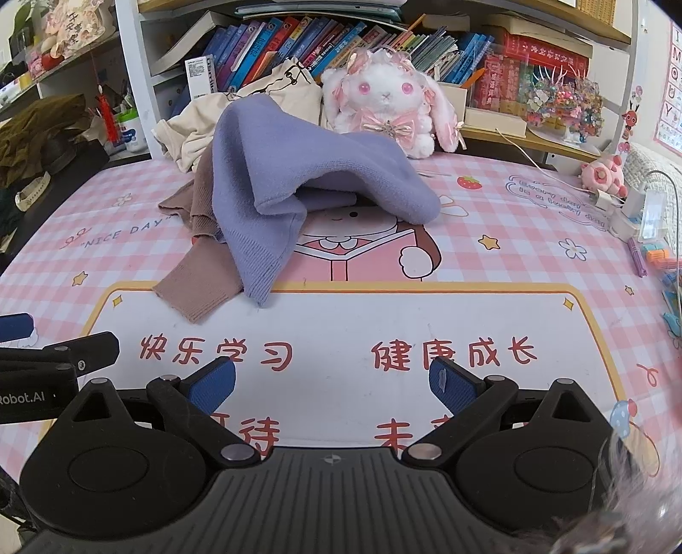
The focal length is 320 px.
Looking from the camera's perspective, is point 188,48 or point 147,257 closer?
point 147,257

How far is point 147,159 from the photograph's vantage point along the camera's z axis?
1.859 ft

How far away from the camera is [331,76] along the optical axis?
42.1 centimetres

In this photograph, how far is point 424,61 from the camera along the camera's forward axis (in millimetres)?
451

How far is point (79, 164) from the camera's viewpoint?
49.9cm

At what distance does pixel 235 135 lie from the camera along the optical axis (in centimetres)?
26.4

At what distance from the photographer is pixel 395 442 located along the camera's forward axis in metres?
0.18

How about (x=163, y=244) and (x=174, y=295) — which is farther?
(x=163, y=244)

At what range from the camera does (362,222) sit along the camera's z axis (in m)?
0.35

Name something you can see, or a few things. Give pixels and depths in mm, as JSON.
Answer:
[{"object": "lilac sweater", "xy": [298, 169], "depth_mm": 236}, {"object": "plush rabbit", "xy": [383, 105], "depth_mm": 396}, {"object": "table mat", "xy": [383, 315], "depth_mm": 257}]

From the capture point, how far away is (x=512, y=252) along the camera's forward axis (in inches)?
12.08

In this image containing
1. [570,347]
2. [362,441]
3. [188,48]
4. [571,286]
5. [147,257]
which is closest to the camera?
[362,441]

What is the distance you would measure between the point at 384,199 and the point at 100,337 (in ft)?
0.84

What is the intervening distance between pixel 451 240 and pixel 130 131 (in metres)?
0.69

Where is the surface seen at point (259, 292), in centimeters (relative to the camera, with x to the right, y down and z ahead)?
(-6.0, 0.7, 26.4)

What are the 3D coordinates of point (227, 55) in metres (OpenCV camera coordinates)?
(-0.198, -0.440, 0.468)

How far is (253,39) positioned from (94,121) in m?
0.50

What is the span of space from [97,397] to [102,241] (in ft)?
1.28
